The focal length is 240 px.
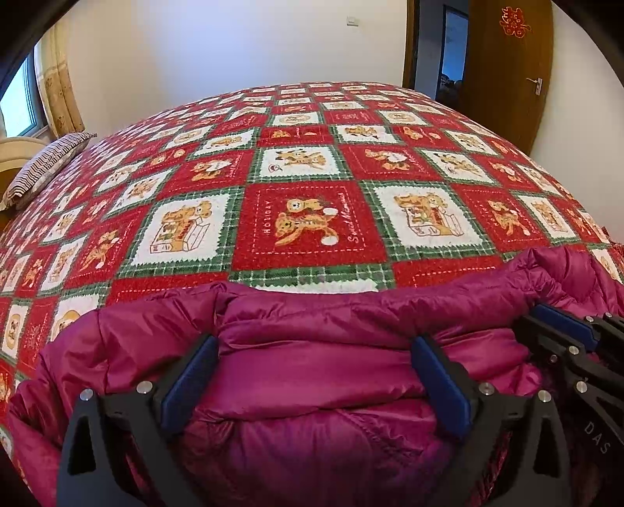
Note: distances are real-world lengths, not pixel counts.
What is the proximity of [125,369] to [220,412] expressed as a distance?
5.4cm

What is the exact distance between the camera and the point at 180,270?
146 mm

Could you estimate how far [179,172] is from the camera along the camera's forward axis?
0.239 metres

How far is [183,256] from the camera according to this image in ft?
0.506

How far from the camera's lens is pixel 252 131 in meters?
0.310

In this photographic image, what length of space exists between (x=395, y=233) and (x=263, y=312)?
4.46 inches

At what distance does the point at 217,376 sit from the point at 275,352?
0.030 metres

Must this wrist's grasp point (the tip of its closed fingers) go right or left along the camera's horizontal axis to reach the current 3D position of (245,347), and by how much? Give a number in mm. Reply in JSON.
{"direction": "left", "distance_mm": 32}

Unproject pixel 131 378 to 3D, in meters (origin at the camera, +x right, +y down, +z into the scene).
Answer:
(-0.087, 0.053, 0.081)

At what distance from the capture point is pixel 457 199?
197 mm

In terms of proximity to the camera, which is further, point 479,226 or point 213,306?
point 479,226

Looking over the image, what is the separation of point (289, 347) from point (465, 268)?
0.433ft

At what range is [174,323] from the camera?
0.103 m

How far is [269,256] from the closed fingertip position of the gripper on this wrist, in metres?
0.057

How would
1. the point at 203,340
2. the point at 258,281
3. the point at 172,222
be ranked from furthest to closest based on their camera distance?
1. the point at 172,222
2. the point at 258,281
3. the point at 203,340

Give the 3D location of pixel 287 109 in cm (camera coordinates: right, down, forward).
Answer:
(-4.8, -31.4, 38.9)

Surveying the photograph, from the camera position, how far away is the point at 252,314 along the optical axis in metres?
0.112

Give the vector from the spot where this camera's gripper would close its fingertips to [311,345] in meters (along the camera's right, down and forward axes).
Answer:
(0.000, 0.000, -0.025)

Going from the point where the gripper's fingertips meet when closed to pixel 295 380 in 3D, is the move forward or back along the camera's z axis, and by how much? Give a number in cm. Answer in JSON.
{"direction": "back", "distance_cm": 3.6}

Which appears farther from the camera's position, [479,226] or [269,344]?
[479,226]

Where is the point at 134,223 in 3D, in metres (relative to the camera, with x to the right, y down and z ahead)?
(-0.172, -0.044, 0.180)

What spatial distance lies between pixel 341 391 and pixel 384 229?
12.2cm

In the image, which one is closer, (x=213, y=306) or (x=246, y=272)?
(x=213, y=306)

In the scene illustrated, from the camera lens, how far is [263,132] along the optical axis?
0.303 meters

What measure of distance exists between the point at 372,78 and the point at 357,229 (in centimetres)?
192.2

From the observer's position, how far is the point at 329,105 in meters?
0.401

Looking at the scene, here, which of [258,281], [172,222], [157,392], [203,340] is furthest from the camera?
[172,222]
